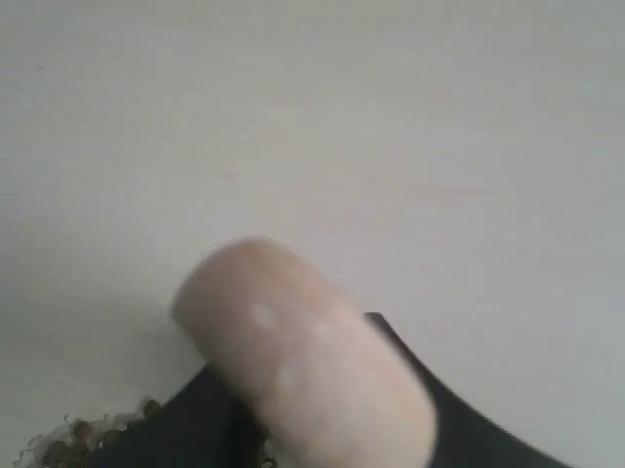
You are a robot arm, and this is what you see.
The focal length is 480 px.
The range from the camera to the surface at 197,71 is 29.9 cm.
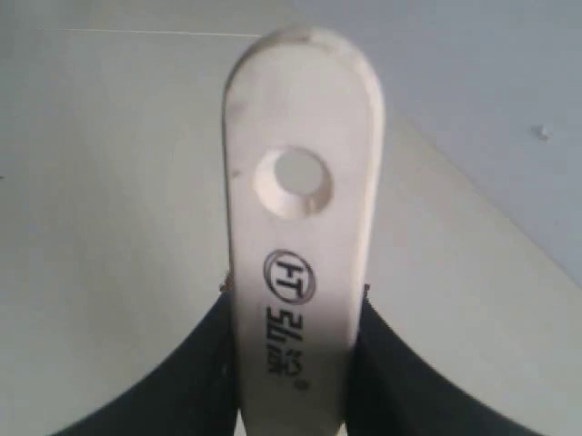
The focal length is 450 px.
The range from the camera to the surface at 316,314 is 8.2 cm.
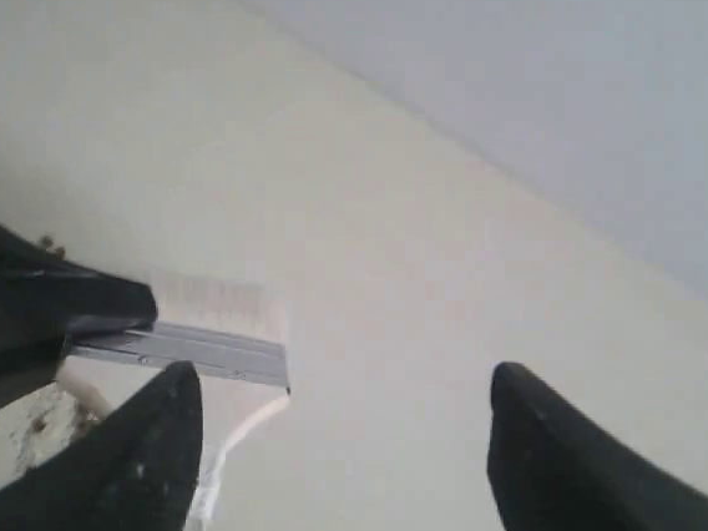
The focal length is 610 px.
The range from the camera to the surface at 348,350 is 44.5 cm.
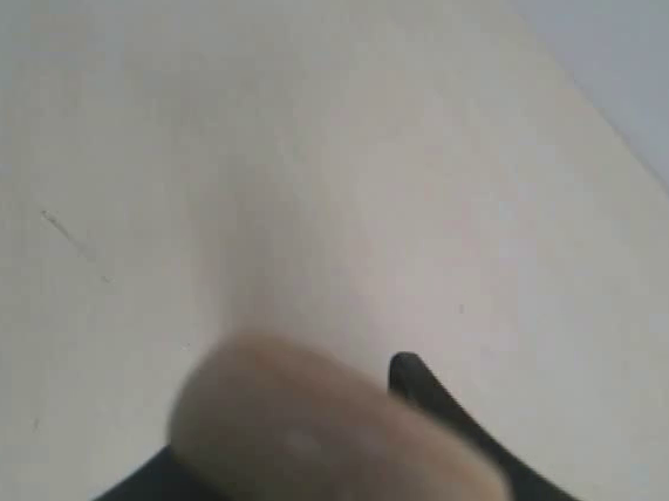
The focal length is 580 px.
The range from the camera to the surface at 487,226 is 34.8 cm.
